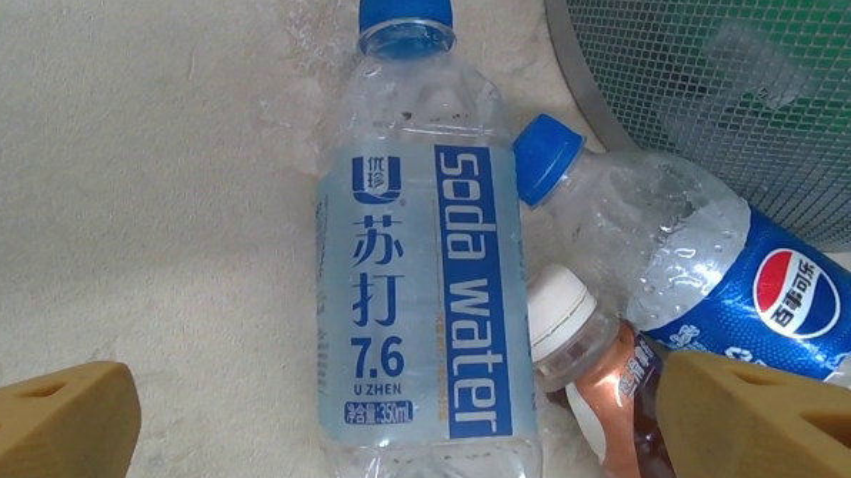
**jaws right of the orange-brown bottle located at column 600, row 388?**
Nope.

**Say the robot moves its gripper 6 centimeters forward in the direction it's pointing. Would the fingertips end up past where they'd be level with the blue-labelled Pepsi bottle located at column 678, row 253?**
Nope.

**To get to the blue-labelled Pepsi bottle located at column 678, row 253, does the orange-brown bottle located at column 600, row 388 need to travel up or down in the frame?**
Up.

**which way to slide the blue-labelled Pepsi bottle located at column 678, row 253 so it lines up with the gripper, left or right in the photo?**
Left.

